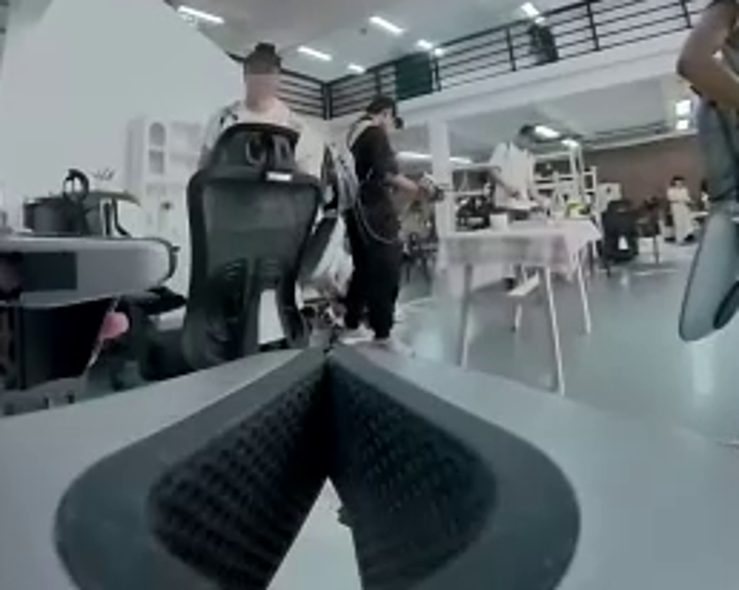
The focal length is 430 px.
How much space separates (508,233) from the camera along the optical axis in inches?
77.69

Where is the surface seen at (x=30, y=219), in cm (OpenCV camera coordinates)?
(-225.7, -35.0, 240.8)

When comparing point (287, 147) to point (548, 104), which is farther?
point (548, 104)

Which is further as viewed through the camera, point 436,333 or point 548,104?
point 548,104

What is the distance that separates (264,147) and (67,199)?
1.73 meters

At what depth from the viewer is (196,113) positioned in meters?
4.13

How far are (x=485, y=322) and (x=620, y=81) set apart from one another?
3.95 m

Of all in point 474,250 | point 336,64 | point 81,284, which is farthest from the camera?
point 336,64

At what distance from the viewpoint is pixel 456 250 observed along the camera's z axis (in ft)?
7.00

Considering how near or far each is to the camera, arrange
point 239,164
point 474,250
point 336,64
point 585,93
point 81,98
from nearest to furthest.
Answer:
1. point 239,164
2. point 474,250
3. point 81,98
4. point 585,93
5. point 336,64

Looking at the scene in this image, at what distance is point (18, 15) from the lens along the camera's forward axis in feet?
6.85

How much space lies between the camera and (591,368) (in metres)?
2.31

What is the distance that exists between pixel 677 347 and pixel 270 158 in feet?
8.13

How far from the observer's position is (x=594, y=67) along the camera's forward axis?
192.62 inches

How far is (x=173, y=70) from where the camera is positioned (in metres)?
3.80

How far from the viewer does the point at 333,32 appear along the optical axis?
692.1 centimetres

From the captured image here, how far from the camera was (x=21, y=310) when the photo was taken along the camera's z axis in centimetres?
19.8

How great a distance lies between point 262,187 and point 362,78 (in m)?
6.90

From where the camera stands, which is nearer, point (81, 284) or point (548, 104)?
point (81, 284)

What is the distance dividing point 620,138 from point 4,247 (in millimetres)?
7577

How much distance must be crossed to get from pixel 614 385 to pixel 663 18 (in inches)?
201.70

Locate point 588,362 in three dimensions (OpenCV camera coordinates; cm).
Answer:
(120.1, 42.2, 240.5)

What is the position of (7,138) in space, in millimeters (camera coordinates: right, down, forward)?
(-2533, -894, 2296)
